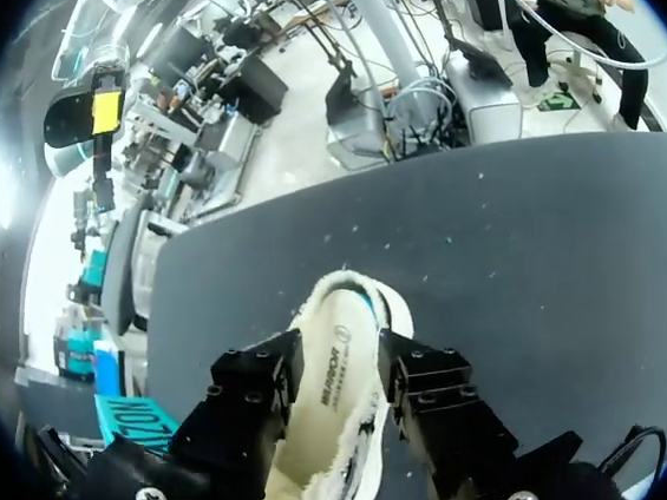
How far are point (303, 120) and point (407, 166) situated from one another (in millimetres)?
1655

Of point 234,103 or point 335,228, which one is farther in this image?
point 234,103

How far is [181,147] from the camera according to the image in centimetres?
186.5

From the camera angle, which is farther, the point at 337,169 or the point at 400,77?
the point at 337,169

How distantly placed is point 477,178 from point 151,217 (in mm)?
1328

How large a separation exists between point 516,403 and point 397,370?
0.129 meters

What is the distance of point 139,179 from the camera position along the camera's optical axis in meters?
2.832

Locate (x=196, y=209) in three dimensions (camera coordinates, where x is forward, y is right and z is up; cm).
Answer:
(197.2, -122.5, 35.5)

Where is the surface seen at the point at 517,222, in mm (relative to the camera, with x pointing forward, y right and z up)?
(154, 142, 21)

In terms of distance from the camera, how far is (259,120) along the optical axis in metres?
1.921

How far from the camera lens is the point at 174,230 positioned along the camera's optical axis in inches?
44.03

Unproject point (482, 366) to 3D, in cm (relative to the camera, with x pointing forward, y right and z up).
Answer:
(14.2, 10.6, -8.4)

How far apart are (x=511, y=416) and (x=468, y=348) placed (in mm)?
70

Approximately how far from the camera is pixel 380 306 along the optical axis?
0.473 ft

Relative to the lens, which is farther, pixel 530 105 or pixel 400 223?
pixel 530 105

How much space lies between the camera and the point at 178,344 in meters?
0.361

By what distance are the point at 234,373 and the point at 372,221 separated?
0.180 metres

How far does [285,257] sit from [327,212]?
68 mm

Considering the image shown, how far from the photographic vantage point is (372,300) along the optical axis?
0.486 ft

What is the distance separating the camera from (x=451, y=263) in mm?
177

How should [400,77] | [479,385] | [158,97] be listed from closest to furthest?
[479,385]
[400,77]
[158,97]

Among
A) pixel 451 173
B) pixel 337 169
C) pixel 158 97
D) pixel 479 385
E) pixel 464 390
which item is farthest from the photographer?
pixel 158 97

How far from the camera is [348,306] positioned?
15.9 cm
